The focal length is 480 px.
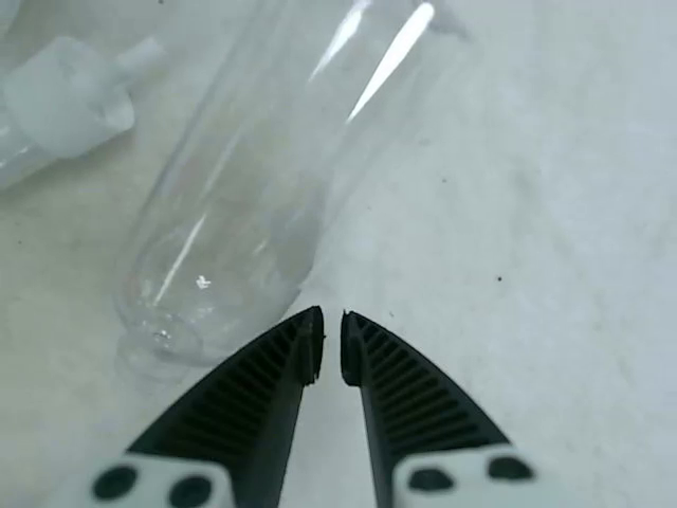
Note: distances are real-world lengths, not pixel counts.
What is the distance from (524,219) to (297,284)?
0.222 feet

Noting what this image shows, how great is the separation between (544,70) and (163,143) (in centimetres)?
10.0

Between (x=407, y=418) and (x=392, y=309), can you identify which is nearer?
(x=407, y=418)

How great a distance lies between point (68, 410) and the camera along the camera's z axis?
0.164 m

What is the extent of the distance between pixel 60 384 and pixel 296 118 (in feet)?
0.396

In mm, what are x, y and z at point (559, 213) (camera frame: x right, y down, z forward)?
(59, -11, 133)

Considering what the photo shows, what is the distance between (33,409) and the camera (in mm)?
165

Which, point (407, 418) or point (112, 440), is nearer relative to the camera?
point (407, 418)

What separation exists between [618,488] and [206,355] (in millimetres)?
150

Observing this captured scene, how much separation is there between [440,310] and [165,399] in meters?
0.097

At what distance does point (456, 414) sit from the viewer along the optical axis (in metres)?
0.090

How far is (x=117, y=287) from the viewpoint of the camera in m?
0.145

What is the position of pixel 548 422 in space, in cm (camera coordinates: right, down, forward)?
(6.7, 5.6, 15.9)

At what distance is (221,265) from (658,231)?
0.408ft

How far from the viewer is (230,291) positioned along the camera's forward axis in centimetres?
14.4

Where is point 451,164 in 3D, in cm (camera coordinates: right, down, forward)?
(2.8, -2.4, 12.8)

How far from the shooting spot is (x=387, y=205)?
5.24 inches

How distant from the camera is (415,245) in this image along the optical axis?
137mm

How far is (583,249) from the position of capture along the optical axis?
13.6 centimetres

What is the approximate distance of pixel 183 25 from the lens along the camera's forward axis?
11.6 centimetres

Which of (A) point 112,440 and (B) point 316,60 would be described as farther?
(A) point 112,440
